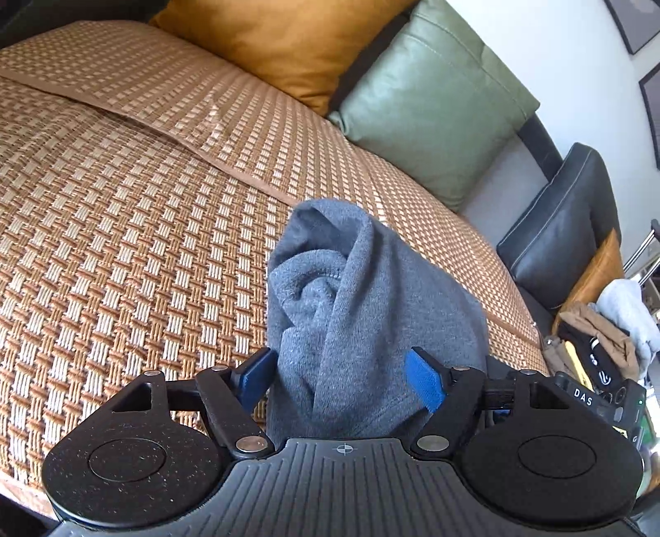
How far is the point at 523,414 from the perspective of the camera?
6.4 cm

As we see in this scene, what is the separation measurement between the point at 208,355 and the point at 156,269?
0.181ft

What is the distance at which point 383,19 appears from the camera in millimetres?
436

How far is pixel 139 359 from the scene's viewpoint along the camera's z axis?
11.6 cm

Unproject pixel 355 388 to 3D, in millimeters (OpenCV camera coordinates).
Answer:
(6, 48, 129)

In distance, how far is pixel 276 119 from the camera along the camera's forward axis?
1.178 feet

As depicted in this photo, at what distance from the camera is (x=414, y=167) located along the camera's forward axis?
0.650 metres

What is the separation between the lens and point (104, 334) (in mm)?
110

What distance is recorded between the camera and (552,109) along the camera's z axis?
71.7cm

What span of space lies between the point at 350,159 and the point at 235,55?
30.3 cm

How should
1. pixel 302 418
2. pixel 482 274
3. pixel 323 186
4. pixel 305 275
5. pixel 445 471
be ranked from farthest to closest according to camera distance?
pixel 482 274
pixel 323 186
pixel 305 275
pixel 302 418
pixel 445 471

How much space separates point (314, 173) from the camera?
33.0 cm

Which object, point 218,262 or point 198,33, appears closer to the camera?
point 218,262

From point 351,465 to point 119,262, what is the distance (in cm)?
15.1

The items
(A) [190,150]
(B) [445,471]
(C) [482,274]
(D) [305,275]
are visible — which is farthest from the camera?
(C) [482,274]

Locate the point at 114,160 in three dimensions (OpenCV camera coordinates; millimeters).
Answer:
(-156, -81, 158)

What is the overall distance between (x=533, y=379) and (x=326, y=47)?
0.584 m

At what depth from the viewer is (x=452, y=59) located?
1.656 feet

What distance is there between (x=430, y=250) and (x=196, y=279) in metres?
0.341

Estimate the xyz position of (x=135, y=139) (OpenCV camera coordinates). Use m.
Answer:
(-0.158, -0.107, 0.181)

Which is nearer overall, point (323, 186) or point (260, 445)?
point (260, 445)

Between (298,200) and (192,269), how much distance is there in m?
0.136

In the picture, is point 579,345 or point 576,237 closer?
point 579,345
